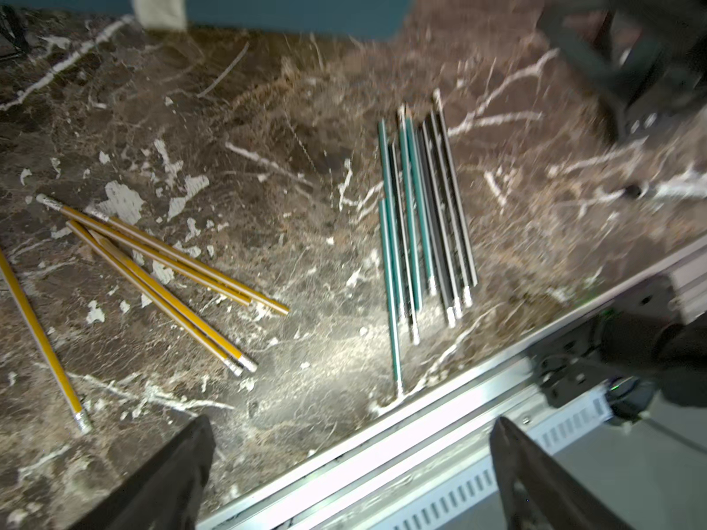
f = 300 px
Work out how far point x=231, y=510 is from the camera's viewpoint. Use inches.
11.1 in, roughly.
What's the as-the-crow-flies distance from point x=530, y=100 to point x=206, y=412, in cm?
Just about 44.1 cm.
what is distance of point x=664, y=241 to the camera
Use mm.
I'd estimate 358 mm.
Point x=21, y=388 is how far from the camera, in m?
Roughly 0.247 m from the viewpoint.
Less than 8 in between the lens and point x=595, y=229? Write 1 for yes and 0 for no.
0
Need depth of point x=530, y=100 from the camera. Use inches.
12.6 in.
